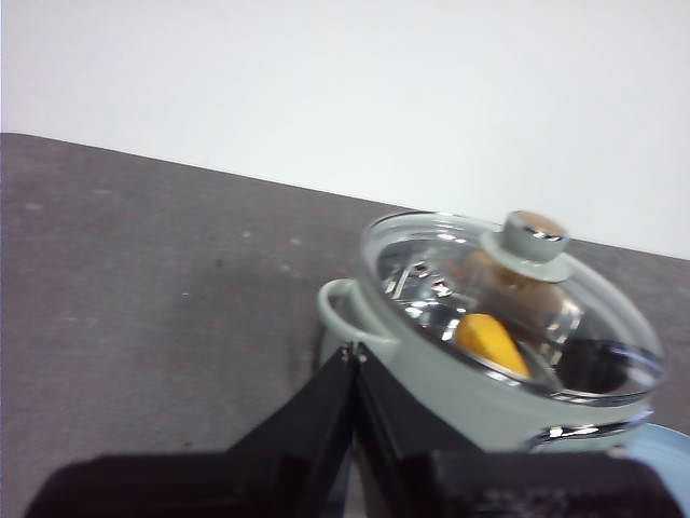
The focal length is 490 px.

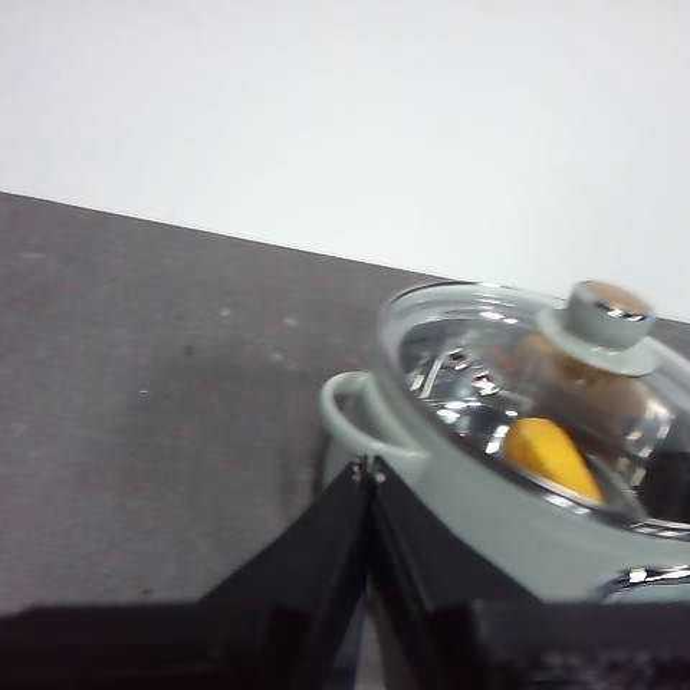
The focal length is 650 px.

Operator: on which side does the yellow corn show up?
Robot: right
